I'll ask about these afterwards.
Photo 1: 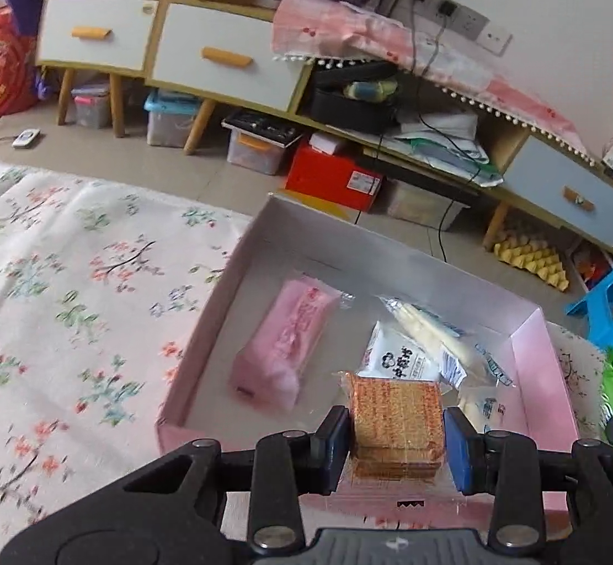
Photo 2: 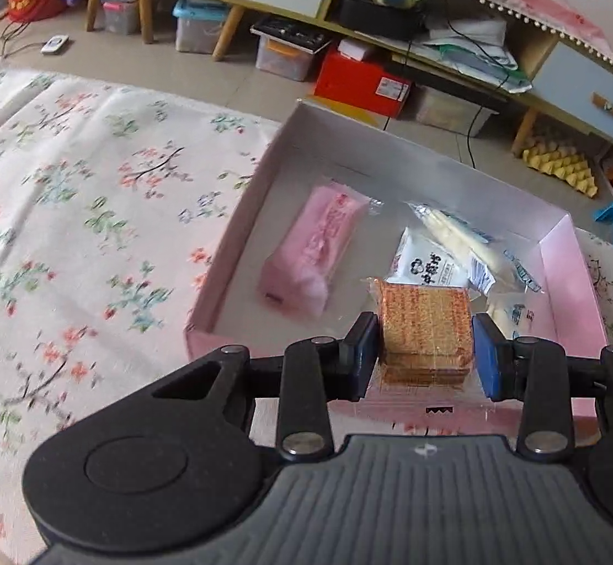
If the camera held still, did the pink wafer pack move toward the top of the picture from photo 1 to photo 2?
yes

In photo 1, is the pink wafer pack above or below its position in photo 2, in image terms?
below

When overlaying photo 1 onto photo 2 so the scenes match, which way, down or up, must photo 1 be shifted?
up

